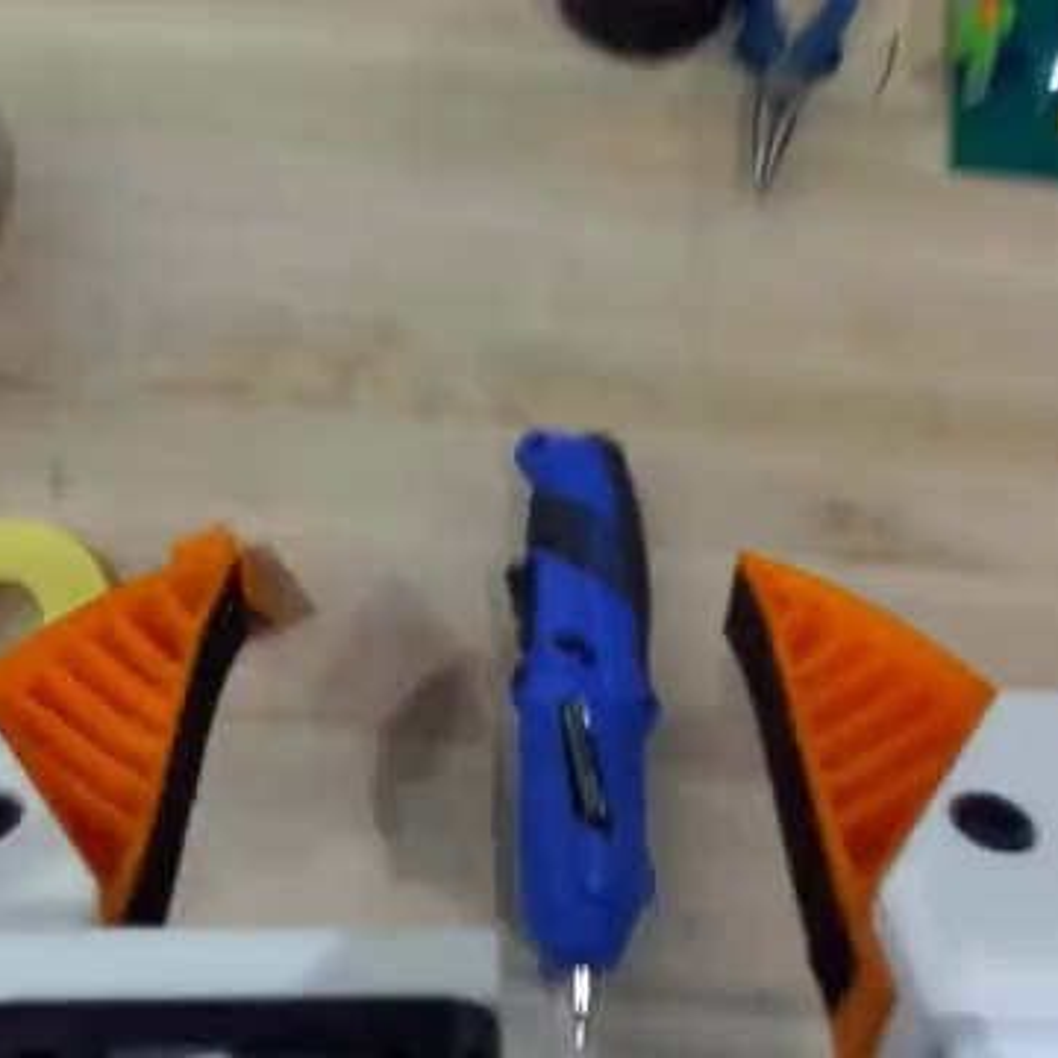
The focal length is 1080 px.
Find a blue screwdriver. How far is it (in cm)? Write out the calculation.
Pixel: (577, 577)
Endpoints: (517, 741), (646, 737)
Apparent size = √((646 − 517)² + (741 − 737)²) = 129 px
Physical size ≈ 4.8 cm
Depth = focal length × physical size ÷ apparent size = 1080 × 4.8 ÷ 129 = 40.2 cm
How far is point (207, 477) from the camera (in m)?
0.46
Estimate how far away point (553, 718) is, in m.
0.39
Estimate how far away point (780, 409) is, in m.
0.47
